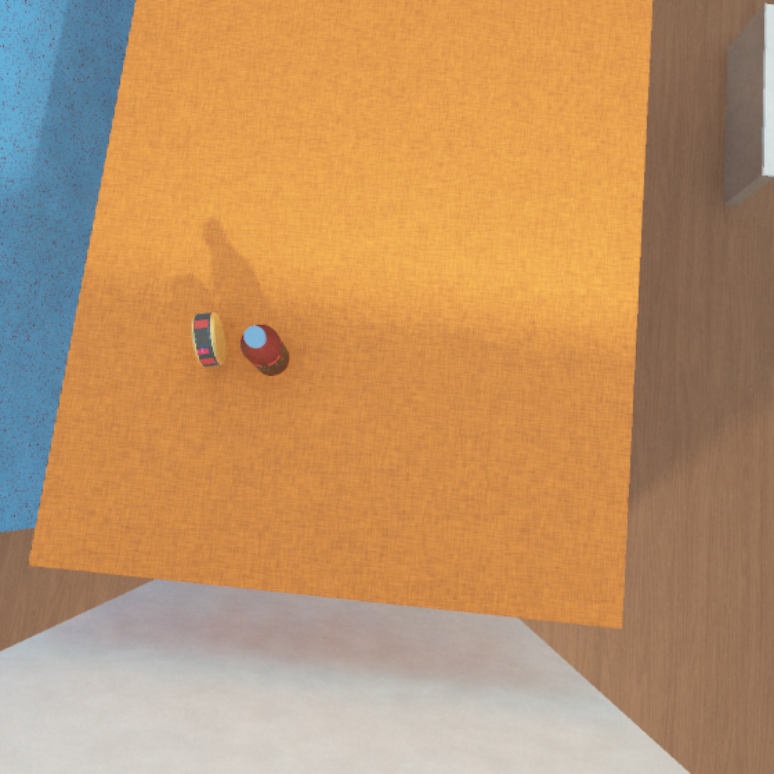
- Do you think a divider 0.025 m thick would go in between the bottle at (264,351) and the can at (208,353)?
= yes
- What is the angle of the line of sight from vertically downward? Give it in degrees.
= 9
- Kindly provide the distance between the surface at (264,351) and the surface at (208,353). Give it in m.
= 0.114
